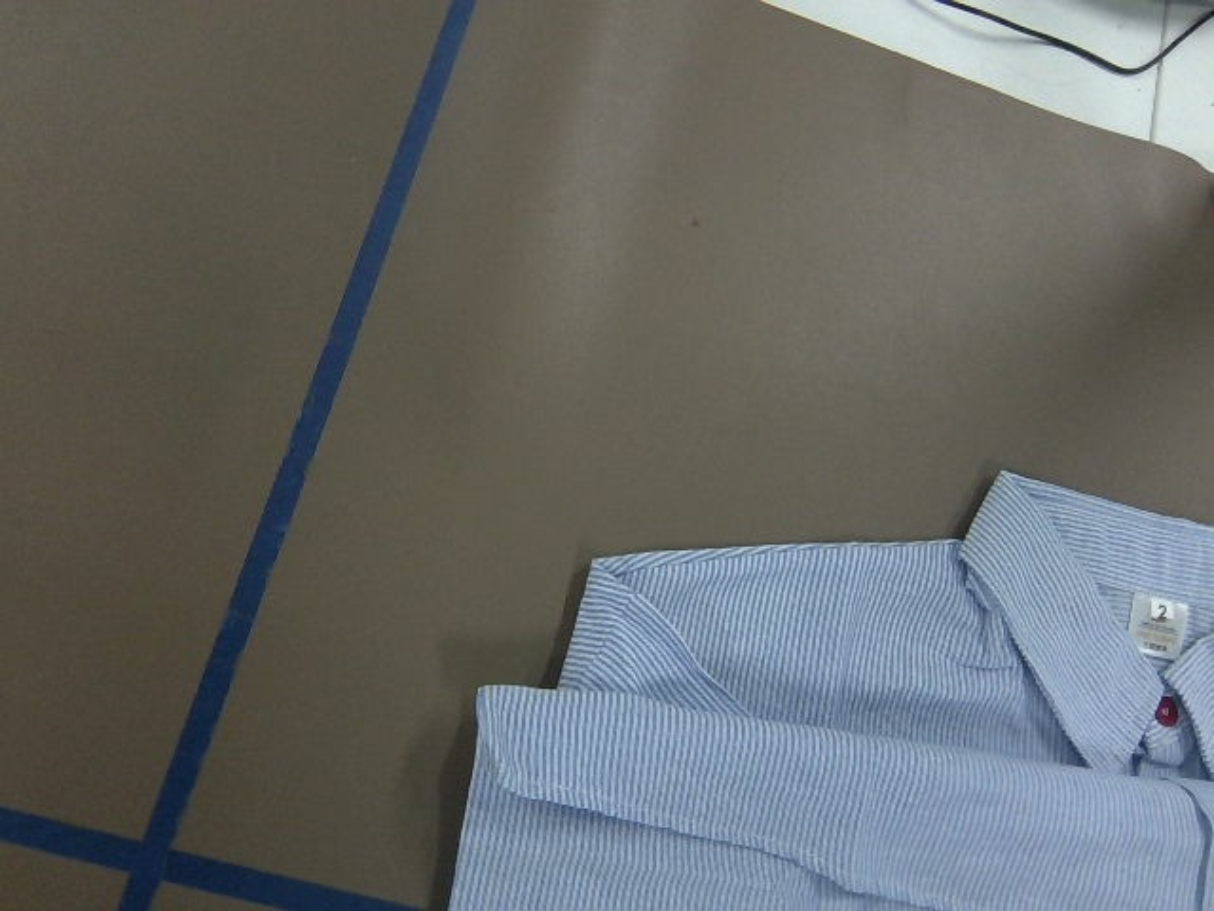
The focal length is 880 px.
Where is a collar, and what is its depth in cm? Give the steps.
Position in the image: (1044, 541)
Edge pixels: (1086, 496), (1086, 760)
Span in pixels = 760 − 496 = 264 px
True span ≈ 10.7 cm
Depth = focal length × true span ÷ span in pixels = 880 × 10.7 ÷ 264 = 35.7 cm
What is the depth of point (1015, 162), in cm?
40.7
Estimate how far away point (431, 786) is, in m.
0.31
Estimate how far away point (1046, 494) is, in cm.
37.2
